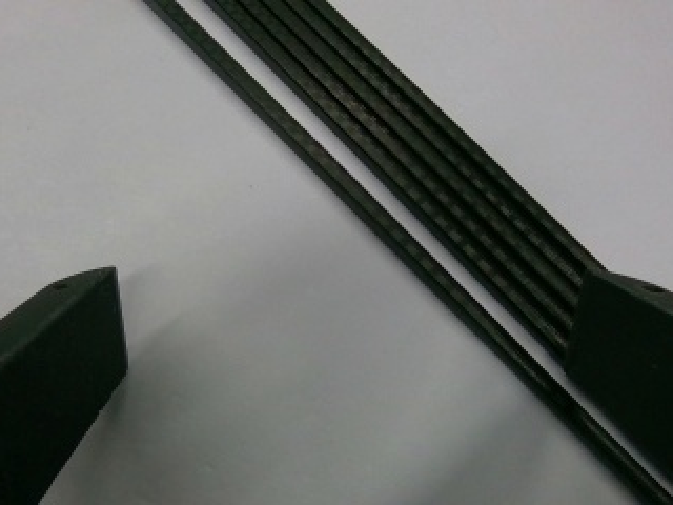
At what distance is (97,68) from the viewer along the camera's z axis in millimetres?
130

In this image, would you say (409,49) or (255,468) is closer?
(255,468)

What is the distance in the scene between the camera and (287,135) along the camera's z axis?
125 mm

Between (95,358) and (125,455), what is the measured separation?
0.098ft

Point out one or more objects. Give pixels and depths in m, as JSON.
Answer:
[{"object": "sticks", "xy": [406, 158], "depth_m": 0.124}]

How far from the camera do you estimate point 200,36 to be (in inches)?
5.34

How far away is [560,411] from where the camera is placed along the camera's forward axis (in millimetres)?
105

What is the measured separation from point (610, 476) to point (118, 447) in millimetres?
104

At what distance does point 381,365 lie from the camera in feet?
0.342

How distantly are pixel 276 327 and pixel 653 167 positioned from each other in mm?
117

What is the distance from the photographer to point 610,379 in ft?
0.267

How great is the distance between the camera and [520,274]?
11.5 centimetres

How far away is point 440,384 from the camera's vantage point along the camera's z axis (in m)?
0.104

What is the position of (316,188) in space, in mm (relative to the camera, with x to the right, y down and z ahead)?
(-6, -17, 121)

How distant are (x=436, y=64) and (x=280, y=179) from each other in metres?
0.065

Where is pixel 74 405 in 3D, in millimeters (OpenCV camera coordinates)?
(-40, 23, 66)

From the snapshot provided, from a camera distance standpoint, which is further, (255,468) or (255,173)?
(255,173)

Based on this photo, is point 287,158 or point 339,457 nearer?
point 339,457
